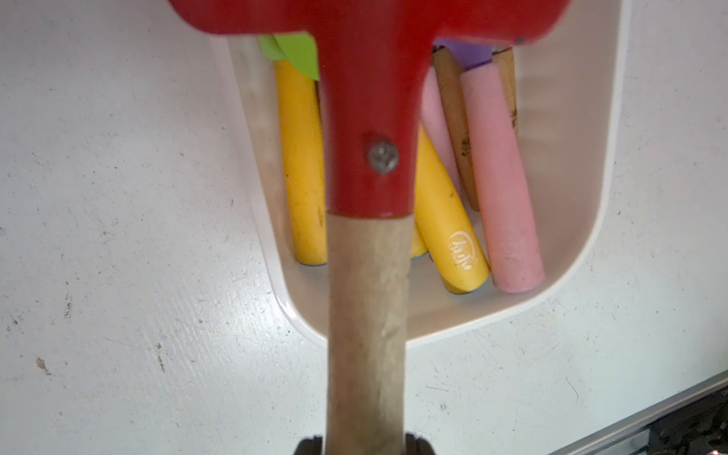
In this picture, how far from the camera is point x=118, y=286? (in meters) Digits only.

0.199

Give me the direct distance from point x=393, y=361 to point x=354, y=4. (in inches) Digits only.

2.4

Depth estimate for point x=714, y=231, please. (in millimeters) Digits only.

322

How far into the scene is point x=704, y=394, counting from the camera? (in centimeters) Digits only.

39.2

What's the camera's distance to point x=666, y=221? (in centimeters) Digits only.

30.2

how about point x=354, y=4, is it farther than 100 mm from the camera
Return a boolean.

False

